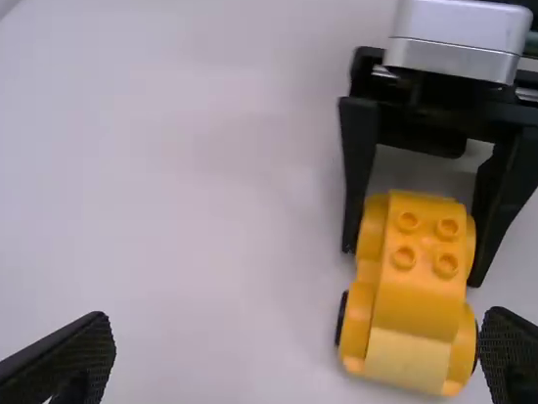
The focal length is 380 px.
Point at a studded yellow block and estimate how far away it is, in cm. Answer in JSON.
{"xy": [407, 330], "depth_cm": 15.7}
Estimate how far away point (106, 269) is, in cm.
22.6
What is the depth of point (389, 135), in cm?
21.7
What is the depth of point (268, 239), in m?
0.228
